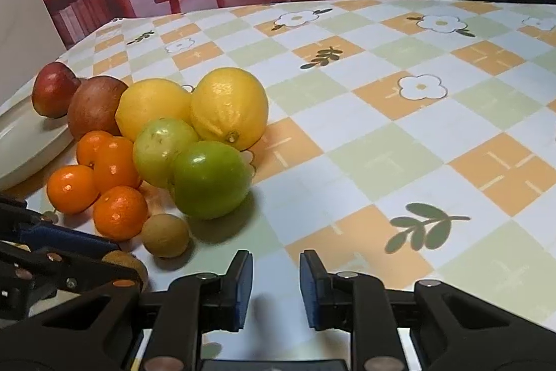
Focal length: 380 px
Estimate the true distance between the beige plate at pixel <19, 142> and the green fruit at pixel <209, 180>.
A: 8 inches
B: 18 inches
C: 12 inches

C

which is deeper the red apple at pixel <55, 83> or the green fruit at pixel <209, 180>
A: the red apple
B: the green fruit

A

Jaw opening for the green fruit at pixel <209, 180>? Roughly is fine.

2 inches.

